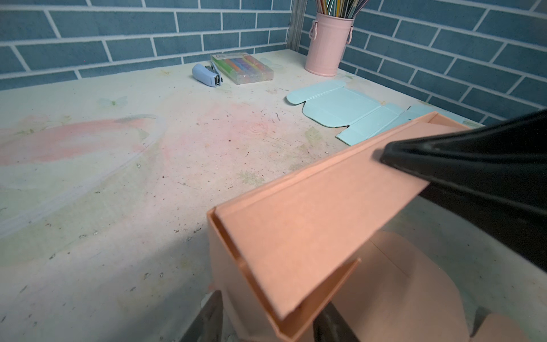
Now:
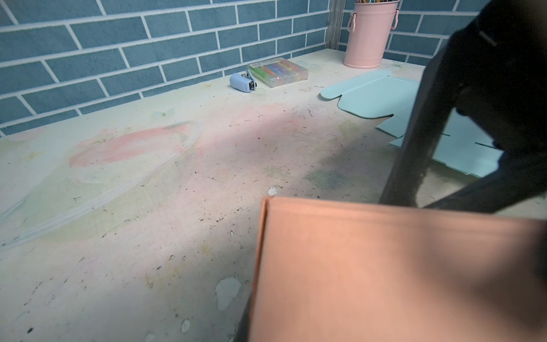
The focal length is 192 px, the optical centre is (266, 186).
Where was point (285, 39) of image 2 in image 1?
[249, 32]
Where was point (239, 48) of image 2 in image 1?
[201, 35]
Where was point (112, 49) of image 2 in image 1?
[34, 11]
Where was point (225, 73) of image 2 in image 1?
[184, 60]
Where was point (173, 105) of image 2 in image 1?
[125, 93]
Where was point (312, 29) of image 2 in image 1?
[275, 27]
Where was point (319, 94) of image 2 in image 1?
[285, 98]
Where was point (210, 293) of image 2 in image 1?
[196, 309]
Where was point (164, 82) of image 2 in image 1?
[109, 61]
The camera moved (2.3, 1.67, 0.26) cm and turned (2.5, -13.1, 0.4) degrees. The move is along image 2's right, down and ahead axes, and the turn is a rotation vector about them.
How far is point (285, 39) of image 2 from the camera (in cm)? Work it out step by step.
In image 1: (249, 32)
Lens distortion: small, but non-square pixels can throw off triangulation
Estimated depth ≈ 60.2 cm
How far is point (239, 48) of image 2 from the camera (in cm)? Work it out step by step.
In image 1: (201, 35)
Lens distortion: small, but non-square pixels can throw off triangulation
Estimated depth ≈ 53.7 cm
